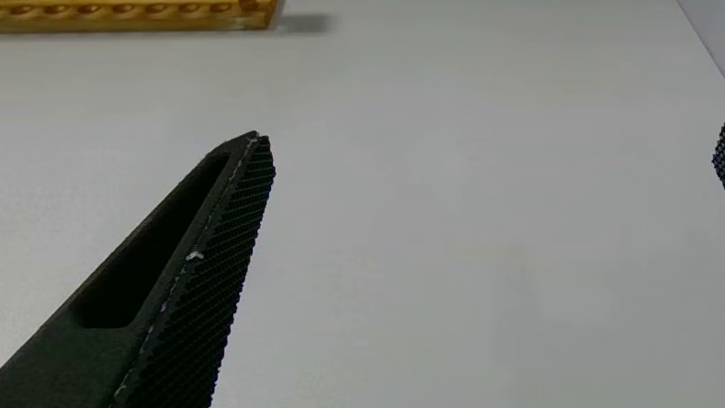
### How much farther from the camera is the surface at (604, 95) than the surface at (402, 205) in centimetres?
My estimate is 9.3 cm.

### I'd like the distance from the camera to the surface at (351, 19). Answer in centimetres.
The depth is 57.8 cm.

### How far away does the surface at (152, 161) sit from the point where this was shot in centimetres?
Looks like 41.2 cm.

